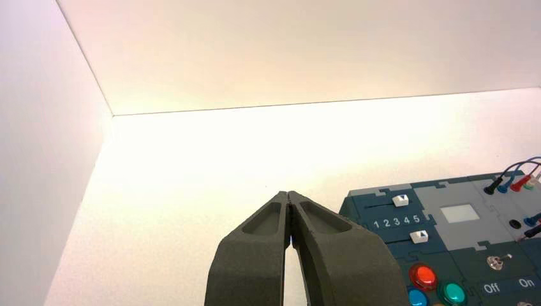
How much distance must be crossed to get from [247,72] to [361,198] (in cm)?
36.7

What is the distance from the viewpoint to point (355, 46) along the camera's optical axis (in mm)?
596

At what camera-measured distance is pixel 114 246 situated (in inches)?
17.53

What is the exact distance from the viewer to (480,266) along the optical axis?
0.346m

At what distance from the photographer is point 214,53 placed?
566 millimetres

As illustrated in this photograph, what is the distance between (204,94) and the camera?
635 millimetres

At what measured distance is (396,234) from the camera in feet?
1.221

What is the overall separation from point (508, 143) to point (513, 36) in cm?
24.7

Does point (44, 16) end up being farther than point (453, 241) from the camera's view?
Yes

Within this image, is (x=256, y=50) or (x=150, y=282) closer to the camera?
(x=150, y=282)

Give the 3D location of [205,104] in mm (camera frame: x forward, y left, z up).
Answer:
(657, 151, 118)

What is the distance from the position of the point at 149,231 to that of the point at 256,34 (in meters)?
0.419

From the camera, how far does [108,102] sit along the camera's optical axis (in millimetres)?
619

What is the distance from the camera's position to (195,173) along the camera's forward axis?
0.543 meters

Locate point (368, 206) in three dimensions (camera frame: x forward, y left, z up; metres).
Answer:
(0.401, -0.144, -0.076)

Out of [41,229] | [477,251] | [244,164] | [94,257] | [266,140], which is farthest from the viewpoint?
[266,140]

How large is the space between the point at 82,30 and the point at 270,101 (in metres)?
0.397

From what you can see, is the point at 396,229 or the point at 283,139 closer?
the point at 396,229

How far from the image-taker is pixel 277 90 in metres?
0.652

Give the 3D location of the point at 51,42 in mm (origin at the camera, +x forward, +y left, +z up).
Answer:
(446, 355, 183)

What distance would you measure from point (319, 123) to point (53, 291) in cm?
56.5

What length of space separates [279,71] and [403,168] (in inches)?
13.17

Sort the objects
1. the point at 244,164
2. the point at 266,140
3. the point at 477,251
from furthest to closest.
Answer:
the point at 266,140
the point at 244,164
the point at 477,251
